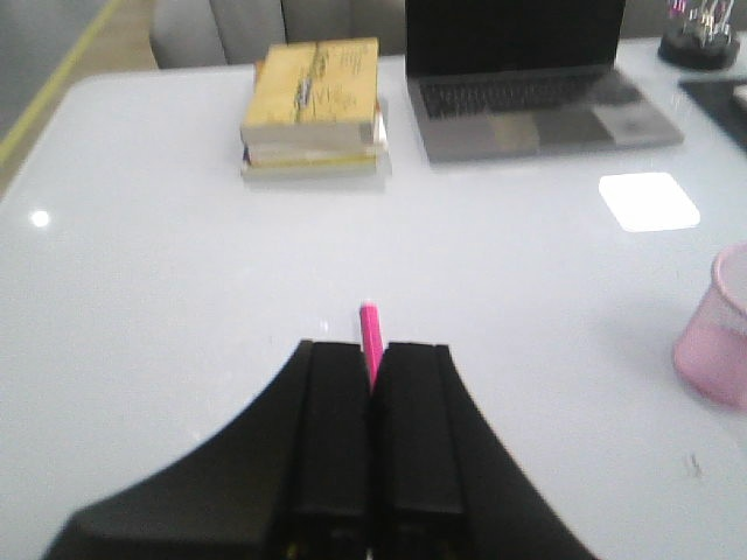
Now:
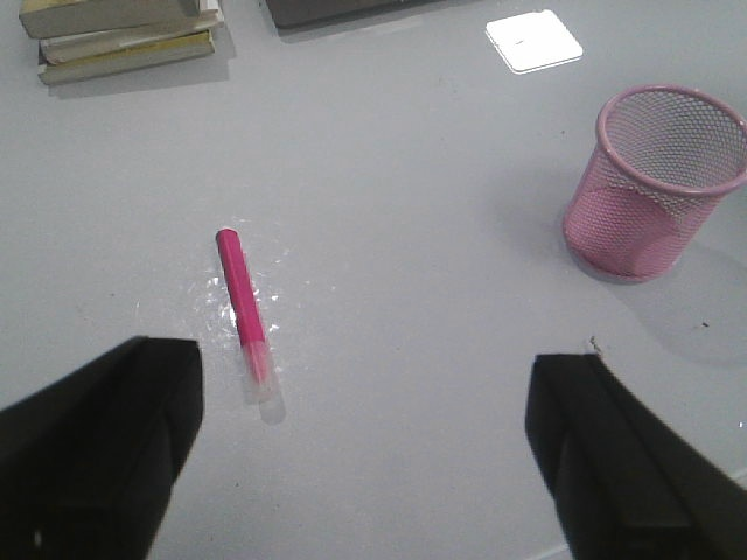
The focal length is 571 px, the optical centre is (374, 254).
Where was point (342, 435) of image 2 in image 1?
hidden
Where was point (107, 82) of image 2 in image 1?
[290, 183]
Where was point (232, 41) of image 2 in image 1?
[391, 165]
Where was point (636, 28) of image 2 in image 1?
out of view
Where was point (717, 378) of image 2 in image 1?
out of view
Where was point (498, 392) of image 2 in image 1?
[598, 488]
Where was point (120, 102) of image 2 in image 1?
[298, 198]
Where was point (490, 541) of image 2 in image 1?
out of view
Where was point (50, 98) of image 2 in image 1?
[246, 189]
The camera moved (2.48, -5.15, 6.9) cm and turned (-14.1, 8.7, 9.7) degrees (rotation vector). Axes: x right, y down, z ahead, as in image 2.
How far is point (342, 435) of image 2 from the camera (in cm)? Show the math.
Match in image 1: hidden, so can't triangulate
Estimated depth ≈ 33.9 cm
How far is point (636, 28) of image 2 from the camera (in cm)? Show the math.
Match in image 1: out of view, so can't triangulate
Estimated depth ≈ 54.1 cm
